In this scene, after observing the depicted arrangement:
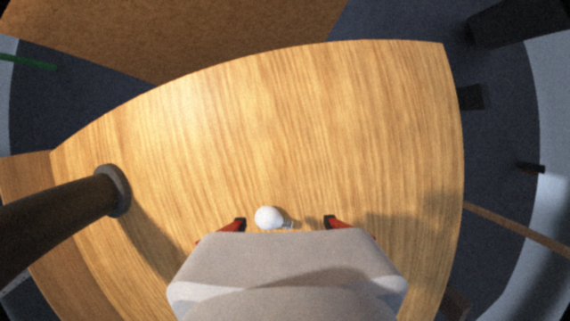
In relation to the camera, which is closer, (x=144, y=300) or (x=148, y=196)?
(x=148, y=196)

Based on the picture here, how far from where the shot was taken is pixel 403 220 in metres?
0.270

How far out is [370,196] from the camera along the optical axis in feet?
0.854

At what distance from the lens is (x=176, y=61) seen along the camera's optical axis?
2.184 ft

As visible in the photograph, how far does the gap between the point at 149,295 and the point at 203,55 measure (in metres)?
0.847

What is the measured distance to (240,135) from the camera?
241 mm

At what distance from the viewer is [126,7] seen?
0.264 meters

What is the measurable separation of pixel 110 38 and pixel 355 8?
1352 mm

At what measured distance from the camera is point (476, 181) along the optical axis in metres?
1.213

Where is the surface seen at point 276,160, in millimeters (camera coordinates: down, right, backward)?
(1, -11, -247)

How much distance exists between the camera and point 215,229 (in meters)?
0.256

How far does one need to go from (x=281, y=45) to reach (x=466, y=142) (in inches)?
63.40

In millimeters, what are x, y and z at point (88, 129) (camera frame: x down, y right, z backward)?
(-54, -348, -224)

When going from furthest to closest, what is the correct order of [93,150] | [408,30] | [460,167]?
1. [408,30]
2. [460,167]
3. [93,150]

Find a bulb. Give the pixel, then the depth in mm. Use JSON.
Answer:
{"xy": [271, 218], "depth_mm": 226}

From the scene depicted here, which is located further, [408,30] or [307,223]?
[408,30]

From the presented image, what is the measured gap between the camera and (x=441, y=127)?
0.830ft

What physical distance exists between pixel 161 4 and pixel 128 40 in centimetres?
18.4
